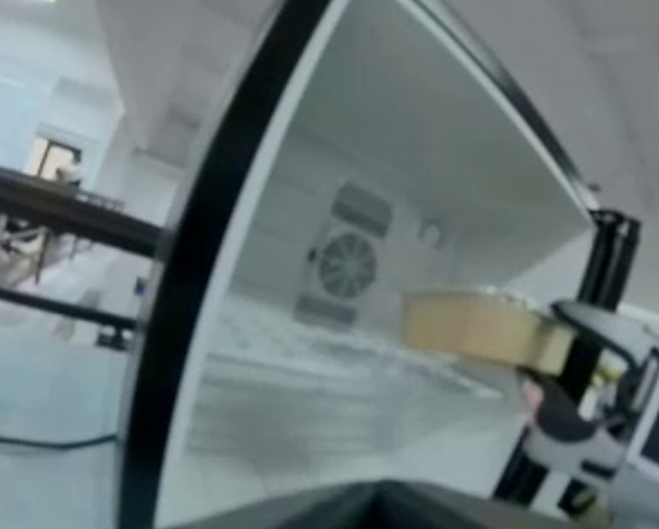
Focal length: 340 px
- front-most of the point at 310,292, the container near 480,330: the container near 480,330
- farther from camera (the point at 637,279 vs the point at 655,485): the point at 637,279
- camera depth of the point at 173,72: 3.257 m
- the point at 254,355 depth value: 0.199 m
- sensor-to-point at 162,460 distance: 0.146 m
